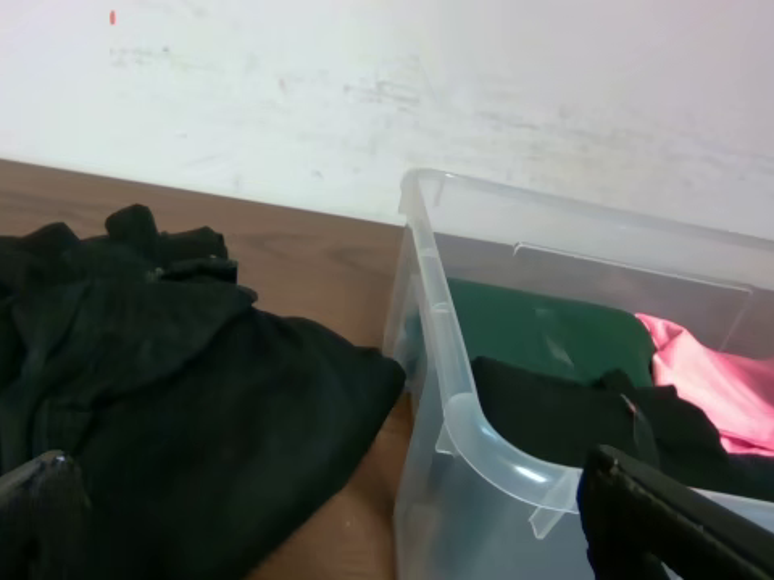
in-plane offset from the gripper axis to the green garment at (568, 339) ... 16.1 cm to the right and 10.4 cm down.
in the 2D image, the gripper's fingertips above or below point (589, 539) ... Above.
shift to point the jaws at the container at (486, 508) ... 5.7 cm to the right and 6.9 cm down.
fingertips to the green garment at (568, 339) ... 29.1 cm.
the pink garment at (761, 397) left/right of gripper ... Right.
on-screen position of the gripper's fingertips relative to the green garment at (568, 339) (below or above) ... Below.
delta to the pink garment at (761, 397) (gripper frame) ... 29.7 cm to the right, 14.4 cm down and 21.0 cm forward.
